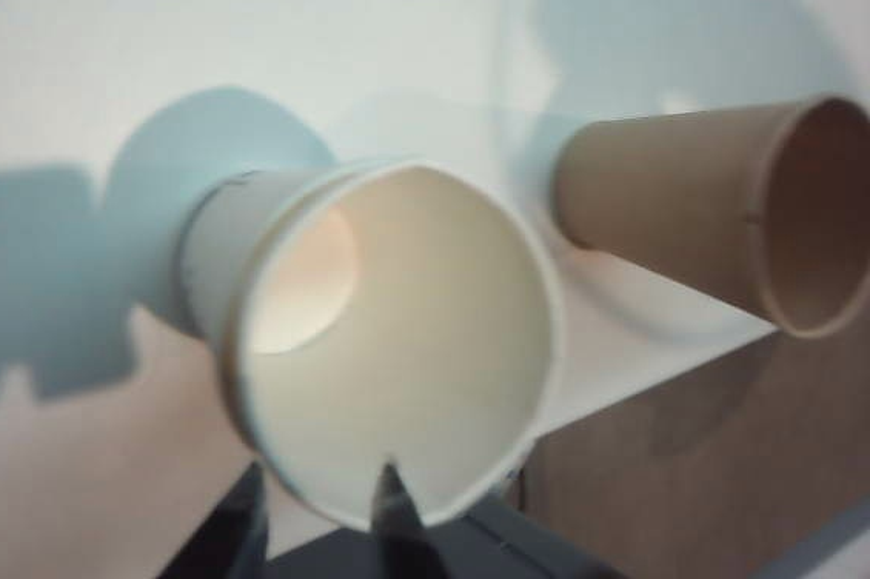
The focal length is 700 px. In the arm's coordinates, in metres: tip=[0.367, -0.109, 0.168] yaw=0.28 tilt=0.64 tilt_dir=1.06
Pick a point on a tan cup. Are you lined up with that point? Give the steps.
Tan cup: at (738, 202)
Spot straight below the gripper: (242, 403)
Error right in the image ≈ 0.149 m
Error up in the image ≈ 0.035 m
Image right, in the arm's axes = (cos(yaw), sin(yaw)) = (cos(0.28), sin(0.28)) = (0.961, 0.276)
Image up, in the arm's axes = (-sin(yaw), cos(yaw)) = (-0.276, 0.961)
Move = error right × image right + error up × image up = 0.149 × (0.961, 0.276) + 0.035 × (-0.276, 0.961) = (0.134, 0.075) m
Goal = tip + move = (0.367, -0.109) + (0.134, 0.075) = (0.501, -0.034) m
Length of the move = √(0.134² + 0.075²) = 0.154 m
Lined up (within 0.02 m)? 0.154 ≥ 0.02, so no
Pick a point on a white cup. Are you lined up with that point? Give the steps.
White cup: at (374, 305)
Spot straight below the gripper: (242, 403)
Error right in the image ≈ 0.069 m
Error up in the image ≈ -0.003 m
Image right, in the arm's axes = (cos(yaw), sin(yaw)) = (cos(0.28), sin(0.28)) = (0.961, 0.276)
Image up, in the arm's axes = (-sin(yaw), cos(yaw)) = (-0.276, 0.961)
Move = error right × image right + error up × image up = 0.069 × (0.961, 0.276) + (-0.003) × (-0.276, 0.961) = (0.067, 0.016) m
Goal = tip + move = (0.367, -0.109) + (0.067, 0.016) = (0.434, -0.093) m
Length of the move = √(0.067² + 0.016²) = 0.069 m
Lined up (within 0.02 m)? 0.069 ≥ 0.02, so no
